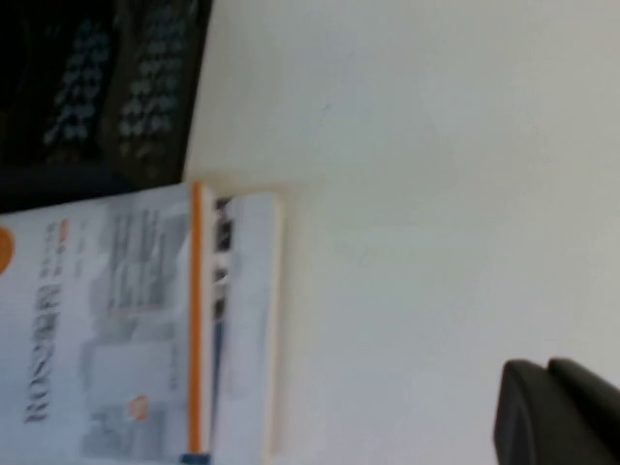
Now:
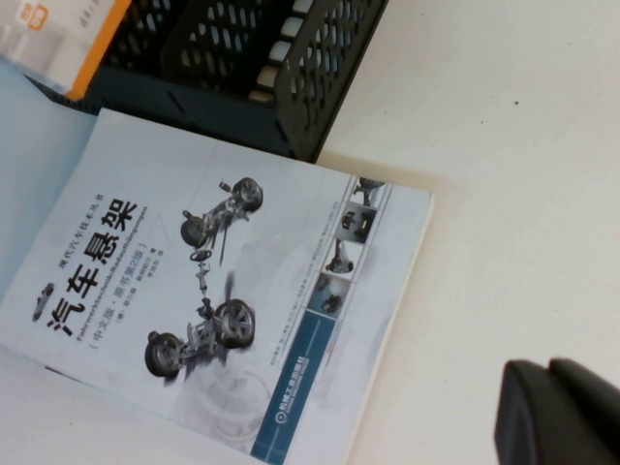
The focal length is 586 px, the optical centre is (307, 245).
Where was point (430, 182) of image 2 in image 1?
[279, 186]
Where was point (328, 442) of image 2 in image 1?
[246, 427]
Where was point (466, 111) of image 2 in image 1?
[292, 121]
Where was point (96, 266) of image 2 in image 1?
out of view
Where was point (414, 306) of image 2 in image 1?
[294, 290]
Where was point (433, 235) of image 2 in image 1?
[293, 227]
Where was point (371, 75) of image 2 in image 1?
[209, 120]
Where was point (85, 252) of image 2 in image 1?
out of view
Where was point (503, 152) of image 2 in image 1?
[329, 142]
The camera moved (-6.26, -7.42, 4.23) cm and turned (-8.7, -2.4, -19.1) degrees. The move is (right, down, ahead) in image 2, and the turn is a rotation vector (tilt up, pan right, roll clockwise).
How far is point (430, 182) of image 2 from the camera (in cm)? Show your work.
Same point in image 1: (279, 186)
Lens distortion: small
Without the rotation = (279, 186) rotated by (8.7, 2.4, 19.1) degrees = (339, 94)
Parallax in x = 339 - 430 = -91 px
Pixels from centre = 339 - 307 = 32 px
Depth = (focal length * move right - pixels from centre * move ahead) / parallax = (586 * (-6.26) - 32 * 4.23) / (-91) = (-3668.36 - 135.36) / (-91) = -3803.72 / (-91) = 41.8 cm
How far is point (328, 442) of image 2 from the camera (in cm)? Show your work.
Same point in image 1: (246, 427)
Lens distortion: small
Without the rotation = (246, 427) rotated by (8.7, 2.4, 19.1) degrees = (232, 309)
Parallax in y = 309 - 442 = -133 px
Pixels from centre = 309 - 245 = 64 px
Depth = (focal length * move down - pixels from centre * move ahead) / parallax = (586 * (-7.42) - 64 * 4.23) / (-133) = (-4348.12 - 270.72) / (-133) = -4618.84 / (-133) = 34.7 cm
